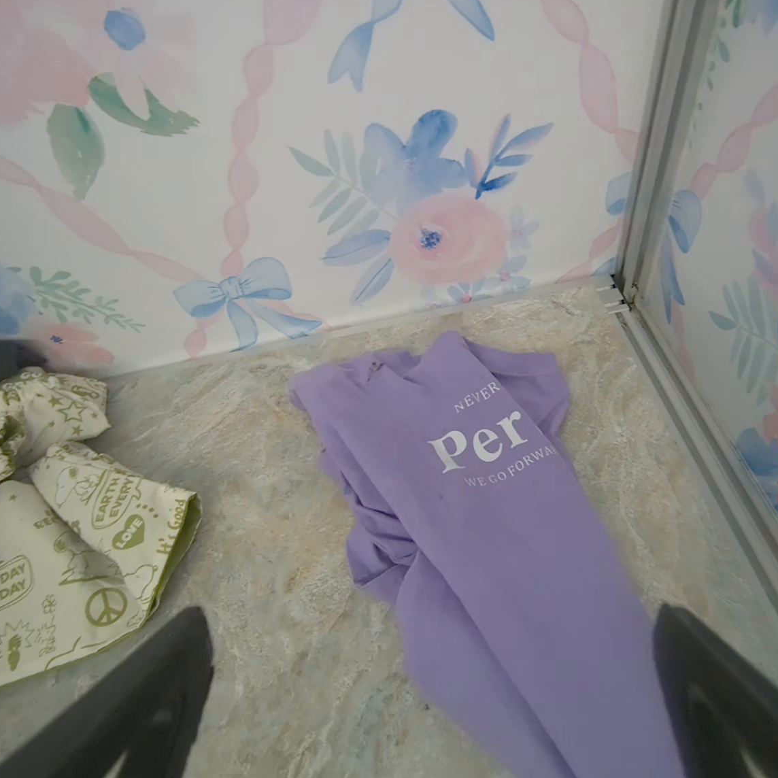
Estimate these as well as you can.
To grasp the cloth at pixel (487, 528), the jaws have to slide right.
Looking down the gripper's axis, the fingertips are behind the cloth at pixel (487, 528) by 21.2cm.
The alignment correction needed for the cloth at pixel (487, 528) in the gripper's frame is 4.6cm right and 18.5cm down.
